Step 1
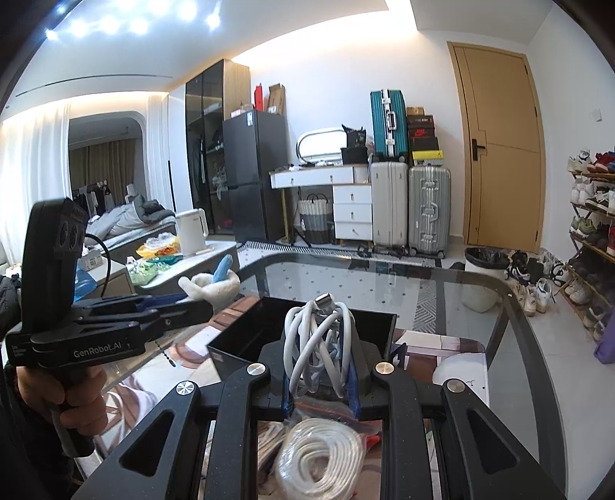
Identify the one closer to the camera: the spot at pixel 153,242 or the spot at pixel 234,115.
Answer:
the spot at pixel 153,242
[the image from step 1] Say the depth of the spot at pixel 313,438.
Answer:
approx. 0.14 m
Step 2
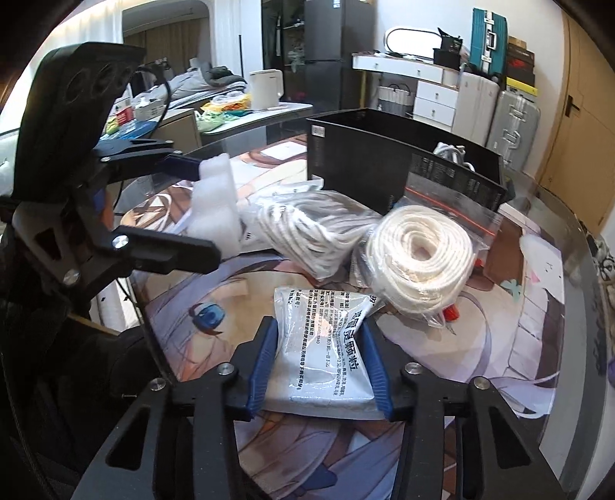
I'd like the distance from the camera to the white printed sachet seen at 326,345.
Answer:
approx. 0.11 m
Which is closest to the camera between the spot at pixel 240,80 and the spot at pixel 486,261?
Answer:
the spot at pixel 486,261
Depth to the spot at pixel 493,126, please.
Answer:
approx. 1.14 m
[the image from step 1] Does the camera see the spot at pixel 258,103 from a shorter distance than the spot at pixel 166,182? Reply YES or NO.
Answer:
YES
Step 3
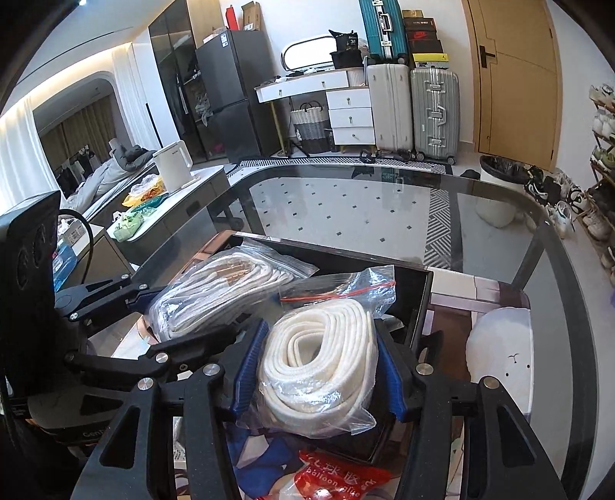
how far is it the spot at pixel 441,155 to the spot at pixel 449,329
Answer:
approx. 1.71 m
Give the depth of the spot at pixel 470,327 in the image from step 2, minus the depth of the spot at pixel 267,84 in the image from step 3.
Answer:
-1.42 m
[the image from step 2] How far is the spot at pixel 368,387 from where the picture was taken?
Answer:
approx. 0.09 m
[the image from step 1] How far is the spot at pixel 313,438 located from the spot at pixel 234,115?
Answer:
approx. 2.79 m
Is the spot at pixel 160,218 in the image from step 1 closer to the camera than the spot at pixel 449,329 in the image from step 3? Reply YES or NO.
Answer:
NO
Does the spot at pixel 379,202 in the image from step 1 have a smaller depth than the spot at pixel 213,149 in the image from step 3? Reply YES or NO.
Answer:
YES
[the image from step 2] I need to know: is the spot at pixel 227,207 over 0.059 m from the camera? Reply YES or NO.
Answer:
YES
